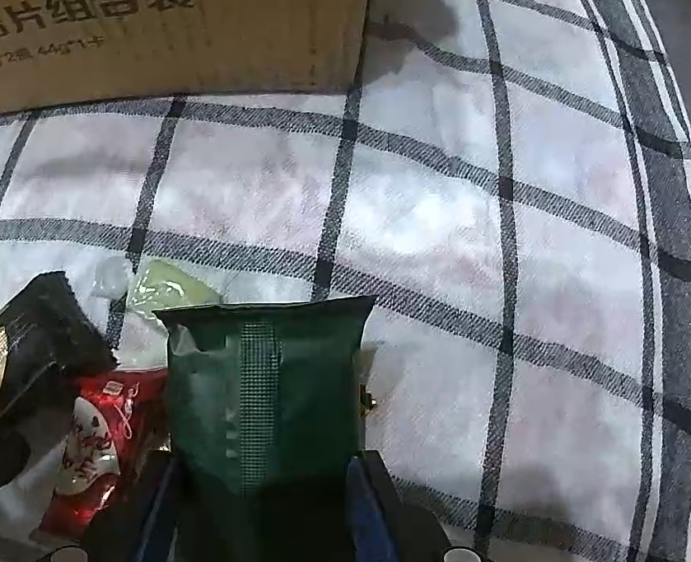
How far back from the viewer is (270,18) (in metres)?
0.133

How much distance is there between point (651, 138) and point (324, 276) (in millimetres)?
153

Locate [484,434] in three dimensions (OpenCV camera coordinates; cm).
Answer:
(4.2, 4.4, 14.1)

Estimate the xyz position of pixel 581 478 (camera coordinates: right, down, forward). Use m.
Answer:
(0.076, 0.059, 0.139)

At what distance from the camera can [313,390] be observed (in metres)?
0.116

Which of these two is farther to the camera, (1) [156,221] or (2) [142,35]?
(1) [156,221]

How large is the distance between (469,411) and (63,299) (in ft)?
0.415

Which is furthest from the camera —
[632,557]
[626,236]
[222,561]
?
[626,236]

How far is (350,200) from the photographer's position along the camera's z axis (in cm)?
16.0

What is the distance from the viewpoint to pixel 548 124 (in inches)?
6.97

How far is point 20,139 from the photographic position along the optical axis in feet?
0.526

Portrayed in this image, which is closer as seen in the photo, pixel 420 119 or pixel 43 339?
pixel 43 339

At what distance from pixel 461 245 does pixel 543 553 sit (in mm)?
99

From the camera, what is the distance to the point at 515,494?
136 mm

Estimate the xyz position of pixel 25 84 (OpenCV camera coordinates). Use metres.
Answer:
(-0.110, -0.074, 0.145)

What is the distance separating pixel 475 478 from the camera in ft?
0.449

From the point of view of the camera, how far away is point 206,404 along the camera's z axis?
11.1 cm

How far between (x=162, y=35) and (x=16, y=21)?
4.6 cm

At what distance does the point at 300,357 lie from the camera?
4.54 inches

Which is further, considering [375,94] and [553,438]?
[375,94]

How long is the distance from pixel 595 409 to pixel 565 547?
44mm

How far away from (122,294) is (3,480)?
67 millimetres

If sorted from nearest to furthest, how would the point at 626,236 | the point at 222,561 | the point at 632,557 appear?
the point at 222,561, the point at 632,557, the point at 626,236
